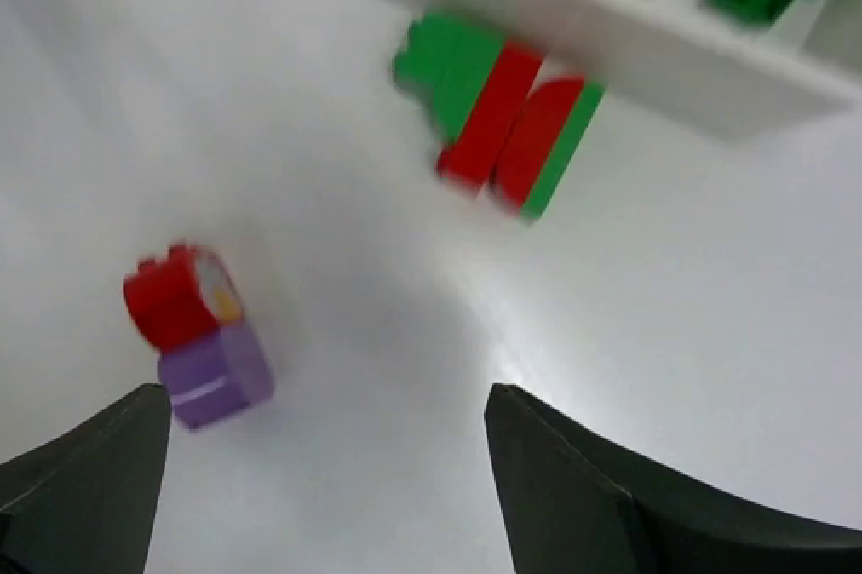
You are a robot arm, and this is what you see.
Input: Along the tool's pointing axis, how far past the tip is the small purple plastic lego brick at pixel (217, 377)? (in centimetres)
Output: 8.1 cm forward.
Input: How far ahead of your fingertips is the red lego at pixel (179, 298), counting only the way the gripper faces? (in centimetres)
Output: Estimated 10.8 cm.
Input: How far apart sideways are the gripper tips and the small purple plastic lego brick at pixel (217, 377), and in what direction? (in centimetres)
Output: 4.7 cm to the left.
Input: Test item: indicate whether the red lego at pixel (179, 298) is located left or right of the gripper.
Output: Left.
